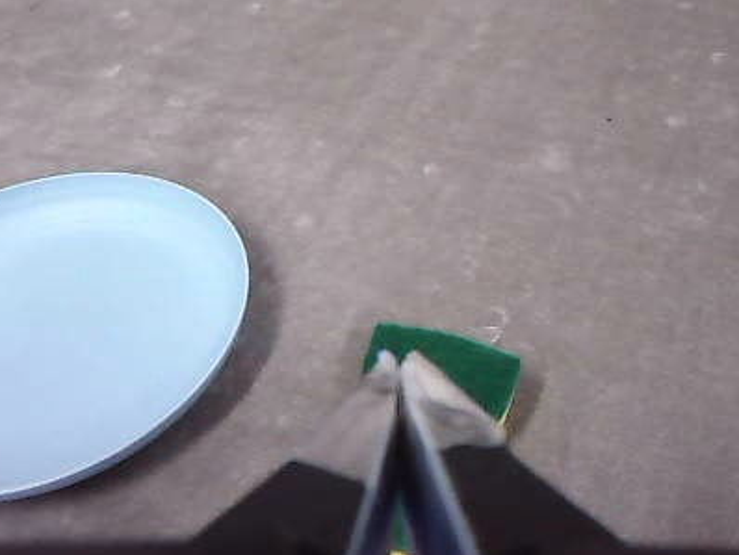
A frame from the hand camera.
Q1. Find out if pixel (489, 353) is farther than 14 centimeters from the camera
(yes/no)
A1. Yes

Q2. Is the plate at (30, 327) located more distant from the camera compared to pixel (34, 151)? (yes/no)
A2. No

Q3. camera to pixel (168, 121) distance pls
No need to be exact.
A3. From the lens, pixel (168, 121) is about 55 centimeters away.

Q4. From the camera's point of view, which is nearer: pixel (82, 182) or pixel (554, 65)?
A4. Depth-wise, of pixel (82, 182) and pixel (554, 65), the nearer is pixel (82, 182).

Q5. Tell me if pixel (361, 106) is beyond 100 centimeters from the camera. (yes/no)
A5. No

